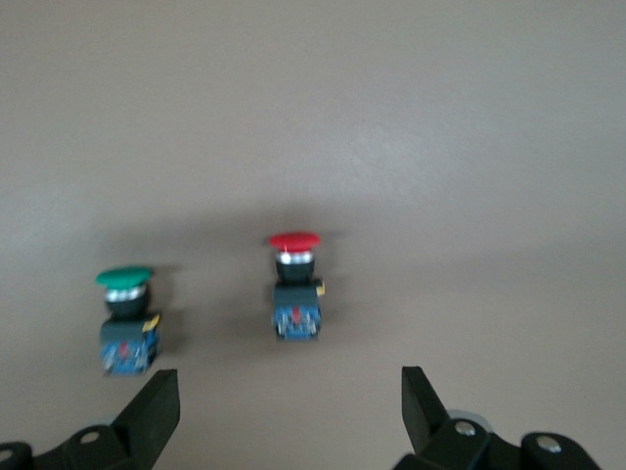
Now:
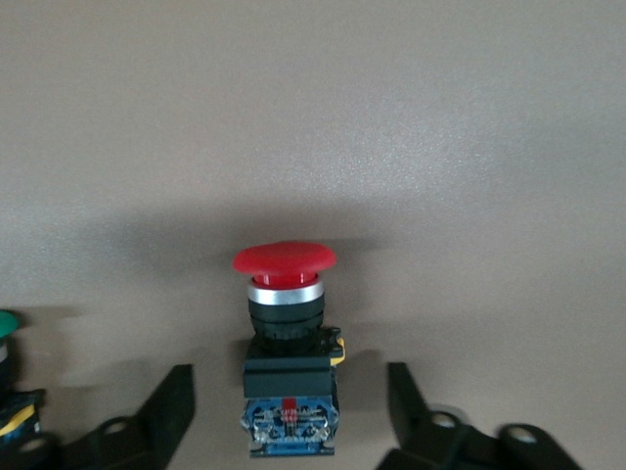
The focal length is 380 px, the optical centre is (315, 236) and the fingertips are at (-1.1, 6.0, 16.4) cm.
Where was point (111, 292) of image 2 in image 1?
[198, 257]
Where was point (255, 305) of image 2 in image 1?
[279, 264]
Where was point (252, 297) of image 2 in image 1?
[277, 260]
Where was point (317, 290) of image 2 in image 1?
[311, 257]
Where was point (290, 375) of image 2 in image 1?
[296, 297]
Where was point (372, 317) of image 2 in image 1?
[340, 272]
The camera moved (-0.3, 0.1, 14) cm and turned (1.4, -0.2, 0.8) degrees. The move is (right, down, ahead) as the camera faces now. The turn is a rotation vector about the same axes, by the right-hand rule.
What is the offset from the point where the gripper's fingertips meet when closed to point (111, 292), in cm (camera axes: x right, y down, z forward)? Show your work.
In image 1: (198, 257)
Lens distortion: small
Corrected for the turn = (198, 257) rotated by (-1.4, 0.2, -0.8) degrees = (200, 268)
Shift in x = 200 - 111 = 89 px
Pixels from centre = 200 - 315 = -115 px
Depth = (focal length * move right - pixels from centre * move ahead) / shift = (380 * (-0.3) - (-115) * 14) / 89 = (-114 - (-1610)) / 89 = 1496 / 89 = 16.8 cm
Right of the camera = (x - centre x) * depth / focal length = (111 - 315) * 16.8 / 380 = -9.0 cm
Down from the camera = (y - centre y) * depth / focal length = (292 - 236) * 16.8 / 380 = 2.5 cm
From the fingertips = (right, down, depth) - fingertips = (-9.0, 2.5, 16.8) - (-1.1, 6.0, 16.4) = (-7.9, -3.5, 0.4) cm
Would the fingertips close on that exact spot? no
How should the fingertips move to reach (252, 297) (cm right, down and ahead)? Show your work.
In image 1: (277, 260)
Lens distortion: small
Corrected for the turn = (277, 260) rotated by (-1.4, 0.2, -0.8) degrees = (279, 270)
Shift in x = 279 - 252 = 27 px
Pixels from centre = 279 - 315 = -36 px
Depth = (focal length * move right - pixels from centre * move ahead) / shift = (380 * (-0.3) - (-36) * 14) / 27 = (-114 - (-504)) / 27 = 390 / 27 = 14.4 cm
Right of the camera = (x - centre x) * depth / focal length = (252 - 315) * 14.4 / 380 = -2.4 cm
Down from the camera = (y - centre y) * depth / focal length = (297 - 236) * 14.4 / 380 = 2.3 cm
From the fingertips = (right, down, depth) - fingertips = (-2.4, 2.3, 14.4) - (-1.1, 6.0, 16.4) = (-1.3, -3.7, -2.0) cm
Would the fingertips close on that exact spot? no
